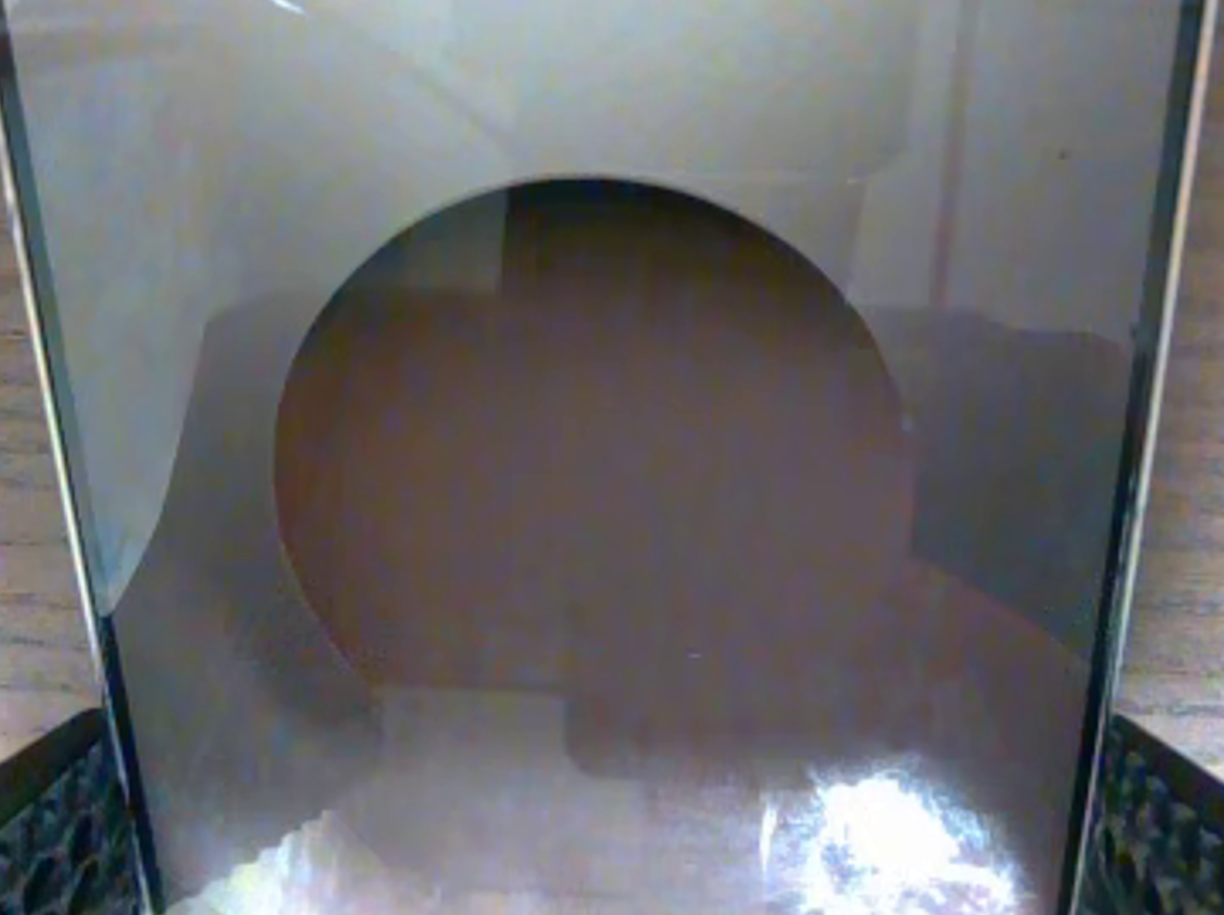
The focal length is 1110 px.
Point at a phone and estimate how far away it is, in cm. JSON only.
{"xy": [598, 116], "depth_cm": 7.3}
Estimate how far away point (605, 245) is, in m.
0.08
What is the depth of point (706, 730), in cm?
8.8
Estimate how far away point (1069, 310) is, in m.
0.08
